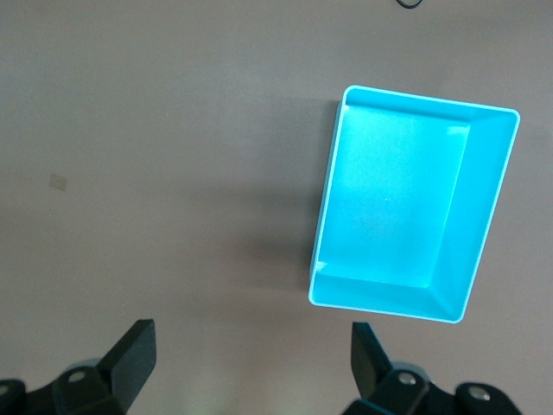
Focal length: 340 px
Operator: Camera-to-surface at <339, 202> range? No need to be exact.
Robot: Roughly 575mm
Operator: Along the viewing direction, how far away is the surface at <515, 281>? No need to be exact.
Robot: Roughly 601mm
Operator: Let me know the depth of the surface at <46, 67>. No need to be exact.
Robot: Roughly 537mm
Operator: What depth would a depth sensor at the camera report for the surface at <186, 107>? No need to be exact.
Robot: Roughly 547mm
Operator: Depth reading at the surface at <149, 52>? No need to be exact.
Robot: Roughly 530mm
